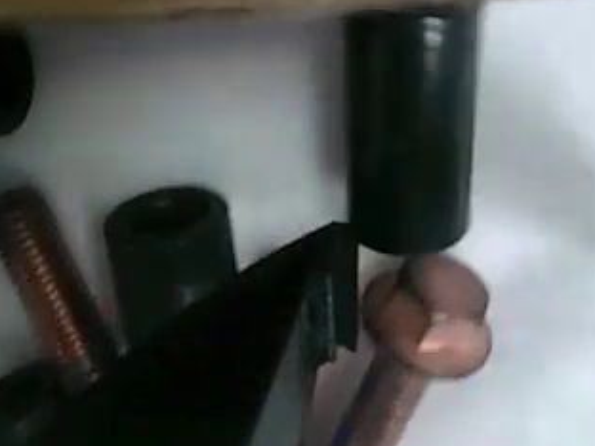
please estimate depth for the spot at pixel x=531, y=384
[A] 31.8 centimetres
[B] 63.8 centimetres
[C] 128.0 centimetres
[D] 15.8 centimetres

D

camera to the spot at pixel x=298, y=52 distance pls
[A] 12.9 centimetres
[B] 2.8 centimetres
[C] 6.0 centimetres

A

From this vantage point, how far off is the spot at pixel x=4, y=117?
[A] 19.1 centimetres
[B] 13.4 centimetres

B

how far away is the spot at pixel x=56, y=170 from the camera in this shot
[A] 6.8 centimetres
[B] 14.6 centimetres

B

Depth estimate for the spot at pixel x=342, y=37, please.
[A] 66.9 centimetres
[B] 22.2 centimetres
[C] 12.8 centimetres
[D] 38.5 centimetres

C

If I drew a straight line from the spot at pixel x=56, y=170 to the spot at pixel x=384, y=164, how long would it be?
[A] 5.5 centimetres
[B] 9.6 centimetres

A

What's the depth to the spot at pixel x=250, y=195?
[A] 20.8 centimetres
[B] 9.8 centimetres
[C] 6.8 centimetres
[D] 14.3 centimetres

D

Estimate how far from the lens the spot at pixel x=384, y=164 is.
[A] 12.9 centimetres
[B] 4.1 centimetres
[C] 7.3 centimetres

A

